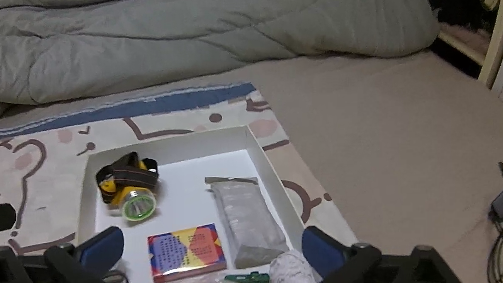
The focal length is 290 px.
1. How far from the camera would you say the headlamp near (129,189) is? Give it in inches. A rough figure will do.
~15 in
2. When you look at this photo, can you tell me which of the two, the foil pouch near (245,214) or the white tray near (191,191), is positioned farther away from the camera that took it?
the white tray
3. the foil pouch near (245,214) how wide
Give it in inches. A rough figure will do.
~3 in
